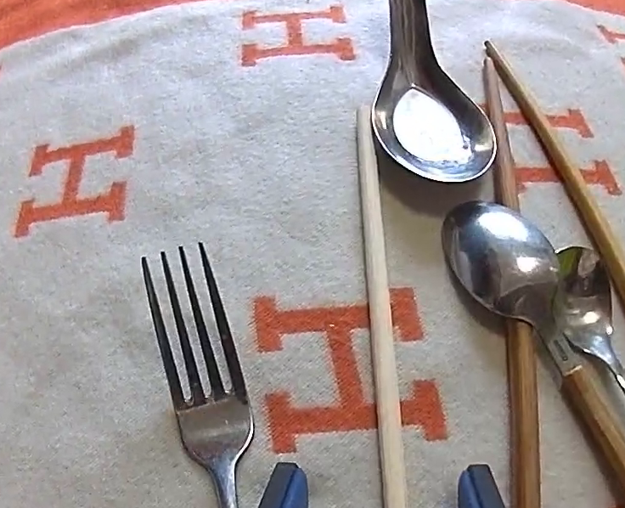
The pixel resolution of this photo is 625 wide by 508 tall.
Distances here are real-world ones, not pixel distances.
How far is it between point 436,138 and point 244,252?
76mm

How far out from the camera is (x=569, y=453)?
0.122 m

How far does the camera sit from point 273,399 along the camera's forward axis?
0.135 metres

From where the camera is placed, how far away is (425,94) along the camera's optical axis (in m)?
0.186

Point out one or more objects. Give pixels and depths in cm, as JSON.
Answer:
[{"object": "steel soup spoon", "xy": [428, 115], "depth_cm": 18.1}, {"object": "fork", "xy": [202, 355], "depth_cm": 14.1}]

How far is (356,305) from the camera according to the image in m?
0.148

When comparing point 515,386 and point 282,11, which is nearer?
point 515,386

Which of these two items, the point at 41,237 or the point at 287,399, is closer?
the point at 287,399

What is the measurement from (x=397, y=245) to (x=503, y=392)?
54 millimetres

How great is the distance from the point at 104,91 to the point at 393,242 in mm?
140

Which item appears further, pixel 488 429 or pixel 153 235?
pixel 153 235

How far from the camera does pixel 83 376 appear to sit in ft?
0.461

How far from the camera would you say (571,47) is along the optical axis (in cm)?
21.2

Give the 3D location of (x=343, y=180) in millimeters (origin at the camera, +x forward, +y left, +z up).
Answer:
(171, -10, 24)

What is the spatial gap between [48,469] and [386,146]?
0.144 m

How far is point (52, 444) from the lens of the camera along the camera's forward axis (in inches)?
5.12

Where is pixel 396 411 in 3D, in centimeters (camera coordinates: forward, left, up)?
(12.9, -2.2, -4.0)

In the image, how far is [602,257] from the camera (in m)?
0.152
